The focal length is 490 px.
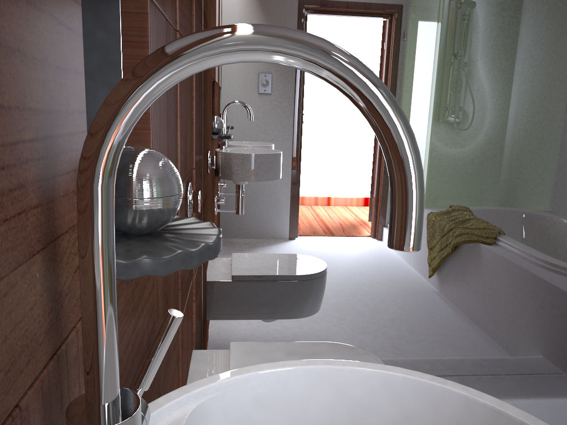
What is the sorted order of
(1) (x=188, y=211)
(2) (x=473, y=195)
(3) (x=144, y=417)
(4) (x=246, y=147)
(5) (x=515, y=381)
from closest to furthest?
(3) (x=144, y=417) → (1) (x=188, y=211) → (4) (x=246, y=147) → (2) (x=473, y=195) → (5) (x=515, y=381)

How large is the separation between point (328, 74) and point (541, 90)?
5.70 feet

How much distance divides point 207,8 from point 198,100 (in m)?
0.33

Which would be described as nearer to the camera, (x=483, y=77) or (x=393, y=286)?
(x=483, y=77)

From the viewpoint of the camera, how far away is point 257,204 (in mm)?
1700

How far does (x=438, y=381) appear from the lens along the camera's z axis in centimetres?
48

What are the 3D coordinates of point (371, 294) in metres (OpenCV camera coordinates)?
(0.32, 0.30, 1.81)

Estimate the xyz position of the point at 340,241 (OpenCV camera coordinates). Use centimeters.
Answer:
(20, 10, 176)

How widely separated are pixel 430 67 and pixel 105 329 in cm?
161

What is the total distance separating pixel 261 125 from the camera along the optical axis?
1.65 meters

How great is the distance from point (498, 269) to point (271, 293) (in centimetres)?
85

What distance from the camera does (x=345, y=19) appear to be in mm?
1600

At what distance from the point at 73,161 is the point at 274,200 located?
52.7 inches

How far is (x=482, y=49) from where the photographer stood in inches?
65.5

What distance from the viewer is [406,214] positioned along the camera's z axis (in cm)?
27

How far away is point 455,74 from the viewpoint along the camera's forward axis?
1672 mm

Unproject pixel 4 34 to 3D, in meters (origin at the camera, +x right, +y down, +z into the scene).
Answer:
(-0.15, -0.09, 0.26)

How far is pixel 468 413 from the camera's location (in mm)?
465

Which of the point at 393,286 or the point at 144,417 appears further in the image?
the point at 393,286

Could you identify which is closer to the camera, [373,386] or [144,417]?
[144,417]

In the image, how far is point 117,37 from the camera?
0.69m

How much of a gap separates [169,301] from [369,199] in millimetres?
976

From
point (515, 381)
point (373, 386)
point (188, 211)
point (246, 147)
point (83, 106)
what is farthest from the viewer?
point (515, 381)
